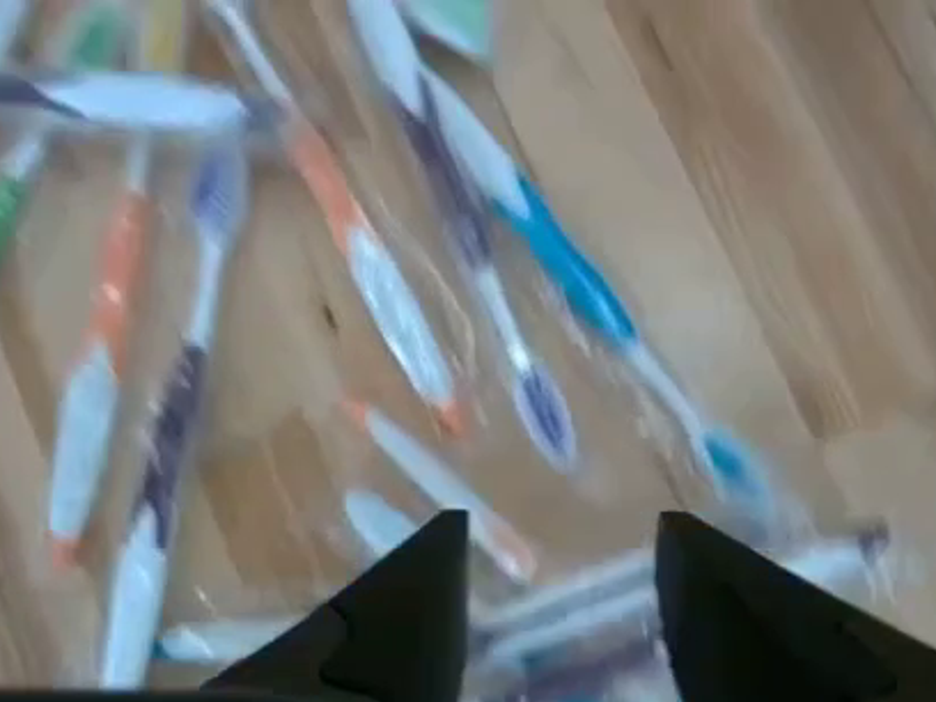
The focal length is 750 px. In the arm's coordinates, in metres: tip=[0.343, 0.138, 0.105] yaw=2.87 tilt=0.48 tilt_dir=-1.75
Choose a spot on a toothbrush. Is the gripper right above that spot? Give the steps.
Toothbrush: pixel (388, 44)
Going straight down, the gripper lands at: (548, 521)
Error right in the picture ≈ -0.048 m
Error up in the picture ≈ 0.144 m
Picture right, in the arm's axes = (cos(yaw), sin(yaw)) = (cos(2.87), sin(2.87)) = (-0.963, 0.268)
Picture up, in the arm's axes = (-sin(yaw), cos(yaw)) = (-0.268, -0.963)
Move = error right · picture right + error up · picture up = -0.048 · (-0.963, 0.268) + 0.144 · (-0.268, -0.963) = (0.008, -0.152) m
Target = tip + move = (0.343, 0.138) + (0.008, -0.152) = (0.351, -0.014) m
Length of the move = √(0.008² + (-0.152)²) = 0.152 m
Lined up (within 0.02 m)? 0.152 ≥ 0.02, so no
